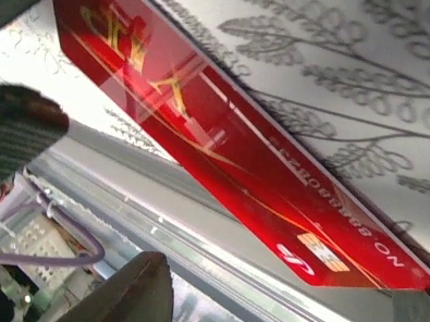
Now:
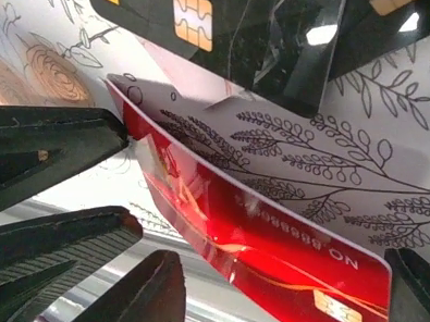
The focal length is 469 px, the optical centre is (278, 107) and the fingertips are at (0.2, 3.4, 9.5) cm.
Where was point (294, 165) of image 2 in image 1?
[322, 85]
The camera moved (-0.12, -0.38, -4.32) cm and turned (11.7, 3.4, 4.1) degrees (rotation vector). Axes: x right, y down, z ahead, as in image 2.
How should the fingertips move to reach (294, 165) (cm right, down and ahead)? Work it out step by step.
Match in image 1: (322, 85)
Lens distortion: small
Without the rotation = (322, 85) rotated by (-11.7, -3.4, -4.1) degrees = (296, 179)
Disparity in y = 179 − 165 = 14 px
Pixels from centre = 179 − 107 = 72 px
Depth = (focal length × move down − pixels from centre × move ahead) / disparity = (469 × (-0.38) − 72 × (-4.32)) / 14 = (-178.22 − (-311.04)) / 14 = 132.82 / 14 = 9.5 cm
Right of the camera = (x − centre x) × depth / focal length = (294 − 278) × 9.5 / 469 = 0.3 cm
Down from the camera = (y − centre y) × depth / focal length = (165 − 107) × 9.5 / 469 = 1.2 cm
Offset = (right, down, depth) − fingertips = (0.3, 1.2, 9.5) − (0.2, 3.4, 9.5) = (0.1, -2.2, 0.0) cm
Between the fingers? no
